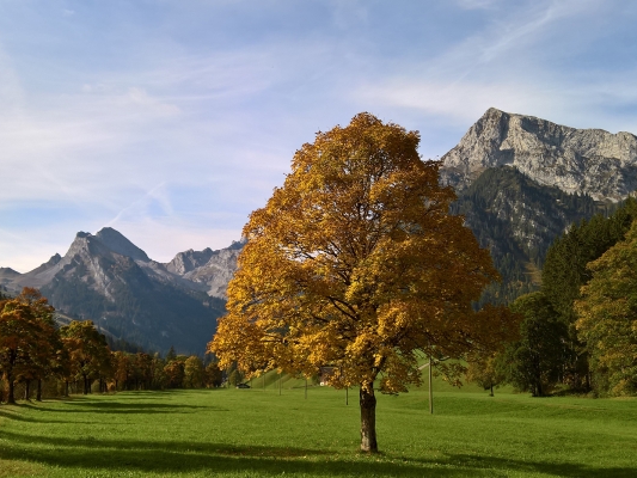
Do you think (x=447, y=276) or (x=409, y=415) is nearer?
(x=447, y=276)

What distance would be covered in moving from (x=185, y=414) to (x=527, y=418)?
153 ft

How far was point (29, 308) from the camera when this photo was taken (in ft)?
228

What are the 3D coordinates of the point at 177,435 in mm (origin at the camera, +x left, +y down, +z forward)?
(10858, 15140, 37836)

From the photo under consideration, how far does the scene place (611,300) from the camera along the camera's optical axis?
42528 millimetres

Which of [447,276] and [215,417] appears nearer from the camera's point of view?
[447,276]

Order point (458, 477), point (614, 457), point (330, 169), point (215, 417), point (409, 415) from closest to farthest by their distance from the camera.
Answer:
point (458, 477) < point (330, 169) < point (614, 457) < point (215, 417) < point (409, 415)

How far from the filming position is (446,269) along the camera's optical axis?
24382 mm

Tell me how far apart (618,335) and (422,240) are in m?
26.6

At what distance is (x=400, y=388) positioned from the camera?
22.1 metres

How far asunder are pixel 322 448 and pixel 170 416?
32.2m

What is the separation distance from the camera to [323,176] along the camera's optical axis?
86.4 feet

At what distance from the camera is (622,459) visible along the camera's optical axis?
110 feet

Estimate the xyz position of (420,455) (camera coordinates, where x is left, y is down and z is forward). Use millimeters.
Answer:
(-6120, 13066, 29647)

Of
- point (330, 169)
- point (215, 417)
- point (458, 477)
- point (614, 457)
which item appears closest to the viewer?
point (458, 477)

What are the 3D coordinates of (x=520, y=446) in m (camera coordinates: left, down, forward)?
(-15.68, 16.10, 38.24)

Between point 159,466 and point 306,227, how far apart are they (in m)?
13.7

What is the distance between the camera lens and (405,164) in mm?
27846

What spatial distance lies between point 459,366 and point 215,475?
12995 millimetres

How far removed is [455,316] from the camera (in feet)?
80.8

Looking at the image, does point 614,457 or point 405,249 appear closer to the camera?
point 405,249

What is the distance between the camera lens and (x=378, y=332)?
21838mm

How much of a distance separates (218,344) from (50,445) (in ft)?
46.0
